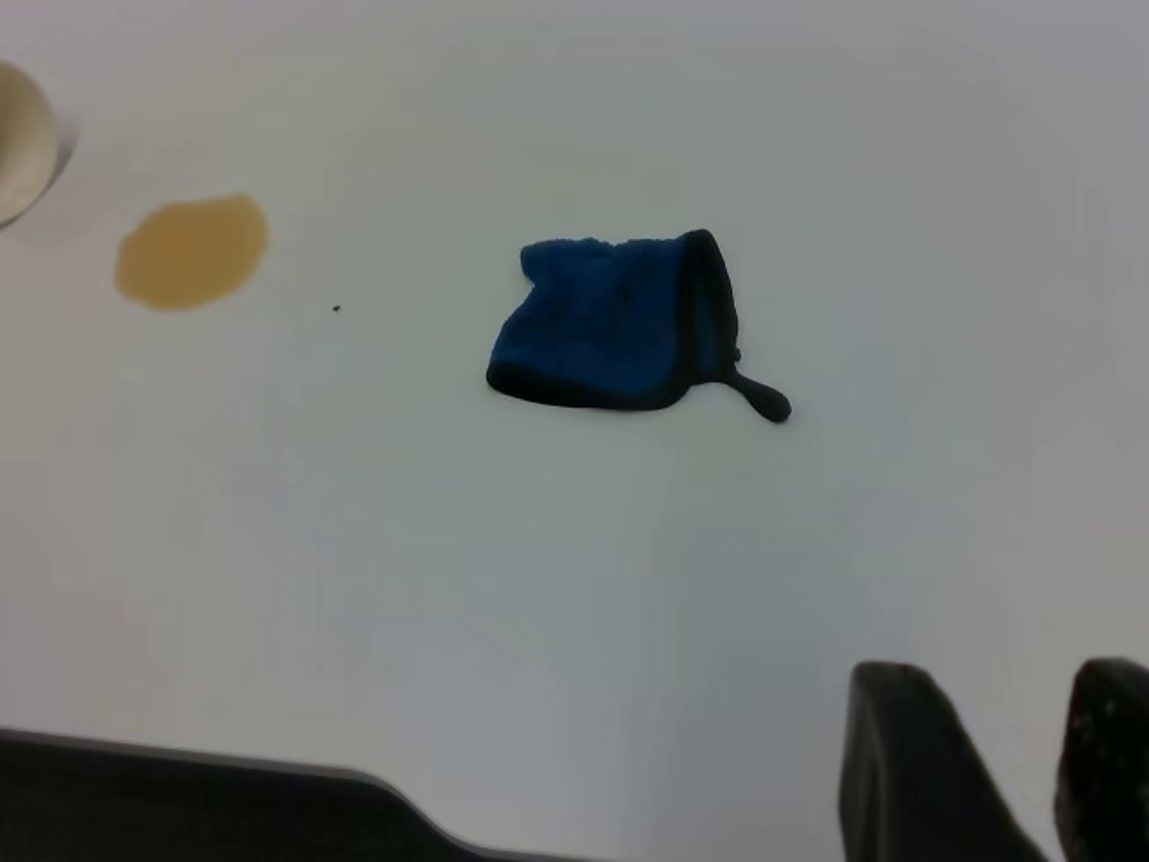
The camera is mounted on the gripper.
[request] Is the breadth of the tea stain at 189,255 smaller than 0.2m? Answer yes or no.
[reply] yes
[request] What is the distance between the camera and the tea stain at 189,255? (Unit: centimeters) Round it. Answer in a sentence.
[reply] The tea stain at 189,255 is at a depth of 61cm.
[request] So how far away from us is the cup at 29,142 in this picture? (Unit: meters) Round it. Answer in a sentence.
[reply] The depth of the cup at 29,142 is 0.64m.
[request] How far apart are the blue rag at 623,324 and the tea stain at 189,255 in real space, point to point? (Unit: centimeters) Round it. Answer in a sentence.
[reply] The distance separating the blue rag at 623,324 and the tea stain at 189,255 is roughly 25cm.
